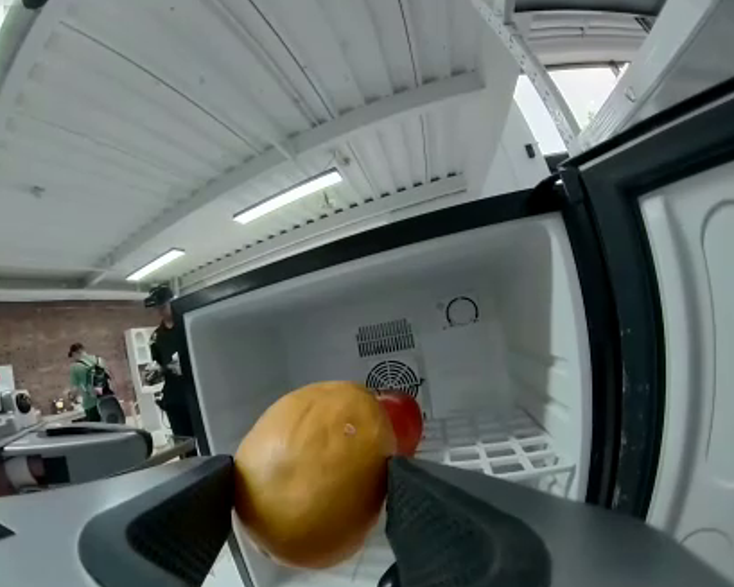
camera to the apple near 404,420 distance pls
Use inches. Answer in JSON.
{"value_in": 9.3}

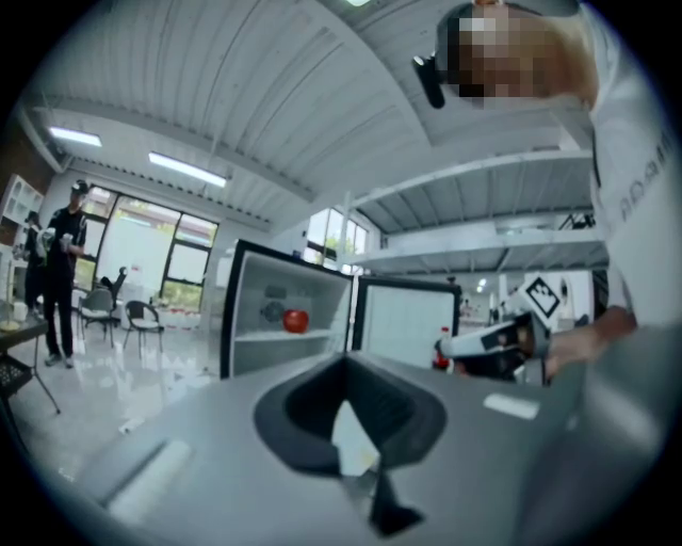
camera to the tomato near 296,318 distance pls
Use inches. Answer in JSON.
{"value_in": 17.6}

